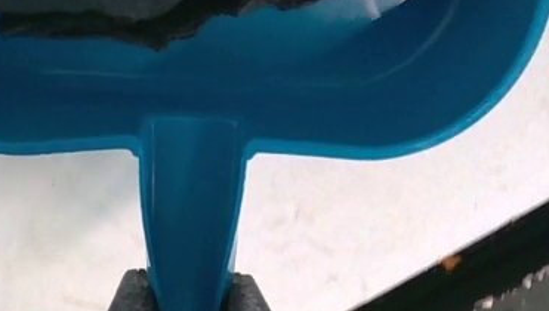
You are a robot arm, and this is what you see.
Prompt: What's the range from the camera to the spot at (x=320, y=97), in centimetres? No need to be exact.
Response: ~13 centimetres

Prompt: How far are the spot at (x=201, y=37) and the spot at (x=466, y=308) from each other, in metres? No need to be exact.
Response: ~0.14 metres

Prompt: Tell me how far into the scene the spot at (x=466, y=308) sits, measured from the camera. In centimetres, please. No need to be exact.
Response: ~22 centimetres

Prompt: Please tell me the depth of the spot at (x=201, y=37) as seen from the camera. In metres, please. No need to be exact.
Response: ~0.13 metres

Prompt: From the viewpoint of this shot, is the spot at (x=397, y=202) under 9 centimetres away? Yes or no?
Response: no

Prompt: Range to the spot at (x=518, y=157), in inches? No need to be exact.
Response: ~7 inches

